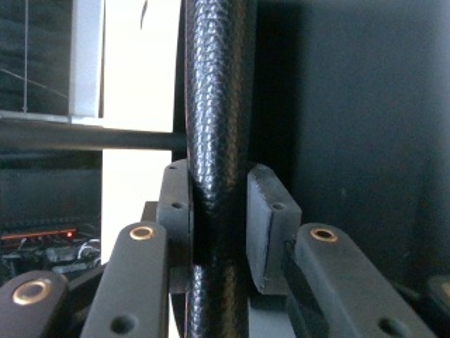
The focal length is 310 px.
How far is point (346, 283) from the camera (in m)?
0.055
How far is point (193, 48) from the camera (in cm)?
9.1
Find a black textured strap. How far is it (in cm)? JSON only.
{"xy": [220, 19], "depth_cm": 8.7}
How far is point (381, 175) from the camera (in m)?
0.126
